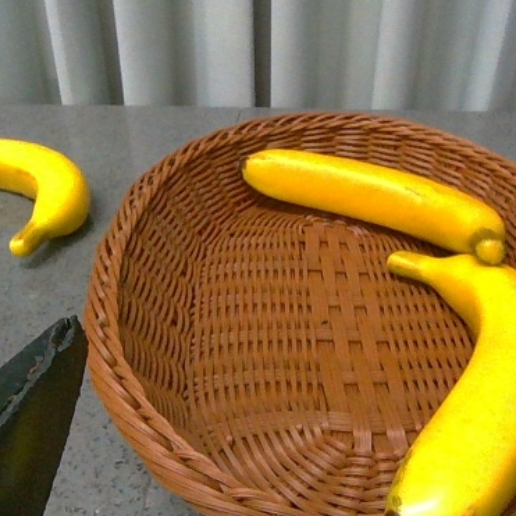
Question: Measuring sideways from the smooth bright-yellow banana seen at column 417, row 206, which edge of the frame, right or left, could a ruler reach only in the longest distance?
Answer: left

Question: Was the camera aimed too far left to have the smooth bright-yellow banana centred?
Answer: yes

